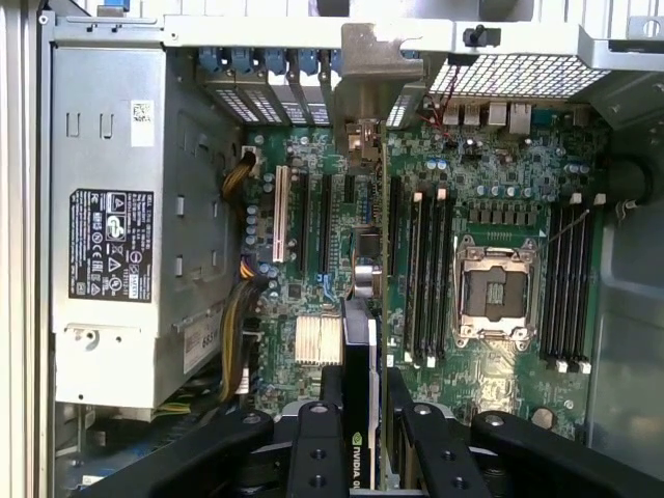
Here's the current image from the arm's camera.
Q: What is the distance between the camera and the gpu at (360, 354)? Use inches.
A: About 5 in from the camera.
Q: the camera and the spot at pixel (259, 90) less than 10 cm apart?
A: nope
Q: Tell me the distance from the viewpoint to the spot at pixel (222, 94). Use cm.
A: 29 cm from the camera.
